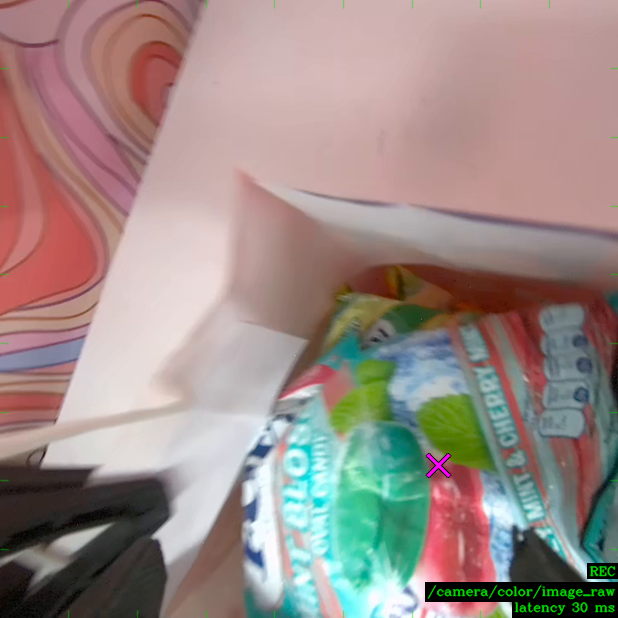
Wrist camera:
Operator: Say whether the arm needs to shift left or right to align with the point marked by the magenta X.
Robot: Right.
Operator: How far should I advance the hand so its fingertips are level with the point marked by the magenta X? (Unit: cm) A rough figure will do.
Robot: 3 centimetres.
